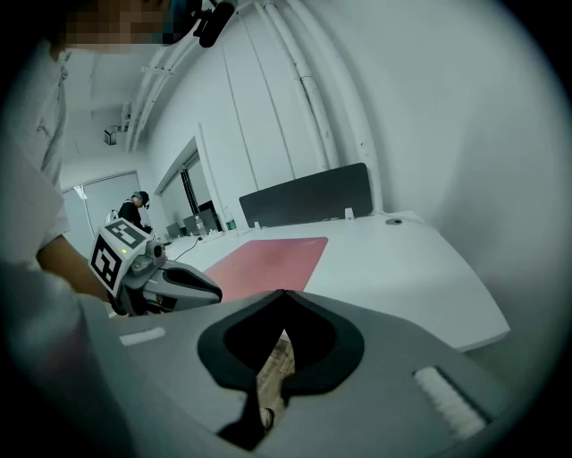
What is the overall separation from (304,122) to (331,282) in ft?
2.612

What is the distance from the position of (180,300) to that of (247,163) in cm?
95.9

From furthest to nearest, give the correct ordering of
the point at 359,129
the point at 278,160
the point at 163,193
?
the point at 163,193, the point at 278,160, the point at 359,129

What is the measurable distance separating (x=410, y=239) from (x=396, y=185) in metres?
0.388

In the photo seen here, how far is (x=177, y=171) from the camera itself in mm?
1603

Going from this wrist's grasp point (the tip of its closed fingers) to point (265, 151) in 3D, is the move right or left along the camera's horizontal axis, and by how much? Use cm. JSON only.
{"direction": "left", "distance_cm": 13.0}

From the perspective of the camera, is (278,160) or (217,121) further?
(217,121)

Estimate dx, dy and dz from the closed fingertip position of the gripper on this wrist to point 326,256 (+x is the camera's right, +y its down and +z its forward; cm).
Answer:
(12.7, 3.9, 28.6)

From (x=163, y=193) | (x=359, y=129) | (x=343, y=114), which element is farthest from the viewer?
(x=163, y=193)

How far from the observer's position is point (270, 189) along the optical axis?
758 millimetres

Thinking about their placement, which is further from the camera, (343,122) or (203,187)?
(203,187)

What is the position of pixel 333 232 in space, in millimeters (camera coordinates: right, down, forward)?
(193, 26, 538)

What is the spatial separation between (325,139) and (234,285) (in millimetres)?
727

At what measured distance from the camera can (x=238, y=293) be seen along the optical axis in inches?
12.89

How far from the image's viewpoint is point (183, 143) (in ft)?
3.731

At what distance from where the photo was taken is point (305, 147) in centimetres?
70.4

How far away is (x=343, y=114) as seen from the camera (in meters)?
0.542

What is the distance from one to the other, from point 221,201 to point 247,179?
393 millimetres

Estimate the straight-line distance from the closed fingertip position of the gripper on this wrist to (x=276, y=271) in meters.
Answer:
0.292

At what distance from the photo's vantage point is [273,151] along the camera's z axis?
31.20 inches

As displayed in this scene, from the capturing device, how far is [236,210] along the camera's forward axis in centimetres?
111.0

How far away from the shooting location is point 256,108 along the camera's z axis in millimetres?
721

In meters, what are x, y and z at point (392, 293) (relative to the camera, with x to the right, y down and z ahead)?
(0.195, 0.126, 0.196)

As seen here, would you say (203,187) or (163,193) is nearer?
(203,187)

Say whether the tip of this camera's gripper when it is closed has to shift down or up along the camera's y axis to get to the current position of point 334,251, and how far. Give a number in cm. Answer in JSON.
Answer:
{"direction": "down", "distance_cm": 2.7}

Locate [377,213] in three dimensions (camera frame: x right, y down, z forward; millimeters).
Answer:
(427, -59, 566)

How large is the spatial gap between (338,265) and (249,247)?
0.437 metres
